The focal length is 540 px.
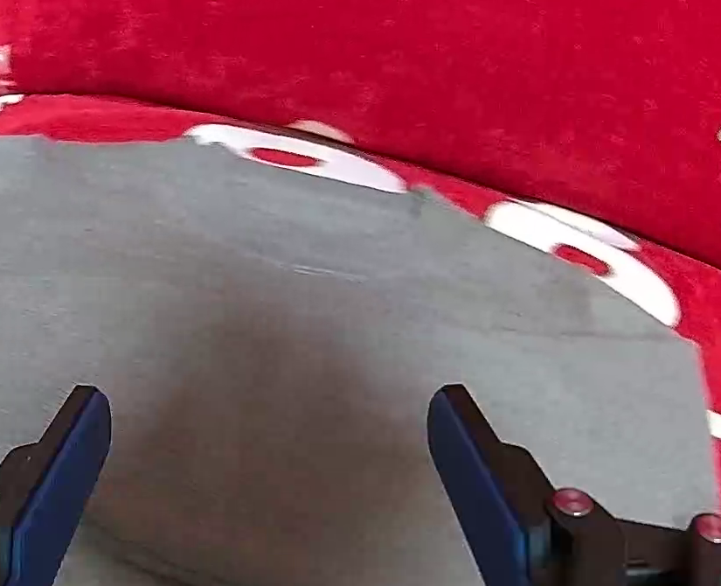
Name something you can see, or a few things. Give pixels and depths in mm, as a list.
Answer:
- grey garment (246, 324): 216 mm

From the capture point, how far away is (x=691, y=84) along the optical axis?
255 mm

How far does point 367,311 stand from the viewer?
0.239 meters

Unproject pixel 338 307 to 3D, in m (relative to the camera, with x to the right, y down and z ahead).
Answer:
(-0.010, 0.006, 0.236)

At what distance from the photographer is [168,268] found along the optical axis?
0.231 m

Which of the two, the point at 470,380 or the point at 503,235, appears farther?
the point at 503,235

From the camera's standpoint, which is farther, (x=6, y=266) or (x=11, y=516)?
(x=6, y=266)

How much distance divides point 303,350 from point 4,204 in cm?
17.1

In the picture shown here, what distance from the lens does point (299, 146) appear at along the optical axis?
0.344 m

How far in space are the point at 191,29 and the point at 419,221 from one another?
0.568ft

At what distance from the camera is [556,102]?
0.280 metres

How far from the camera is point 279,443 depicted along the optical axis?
18.3 cm

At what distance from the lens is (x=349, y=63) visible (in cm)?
28.2

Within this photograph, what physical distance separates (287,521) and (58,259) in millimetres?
153

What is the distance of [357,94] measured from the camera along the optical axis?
297 millimetres

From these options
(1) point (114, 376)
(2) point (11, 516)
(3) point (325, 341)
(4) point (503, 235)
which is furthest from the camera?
(4) point (503, 235)

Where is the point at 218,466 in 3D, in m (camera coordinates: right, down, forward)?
(-0.046, 0.059, 0.171)

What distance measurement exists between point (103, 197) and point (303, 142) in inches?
5.67
